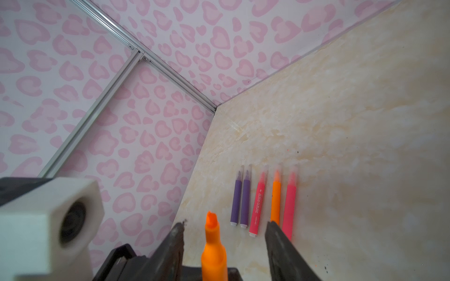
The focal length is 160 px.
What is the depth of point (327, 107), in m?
0.316
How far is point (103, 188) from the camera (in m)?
0.545
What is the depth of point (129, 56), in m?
0.644
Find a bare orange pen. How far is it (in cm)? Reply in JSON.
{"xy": [277, 176], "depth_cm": 32.1}
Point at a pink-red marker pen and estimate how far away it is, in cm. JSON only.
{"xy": [263, 178], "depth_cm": 34.9}
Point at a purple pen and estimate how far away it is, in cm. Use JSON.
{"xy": [238, 185], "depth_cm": 38.8}
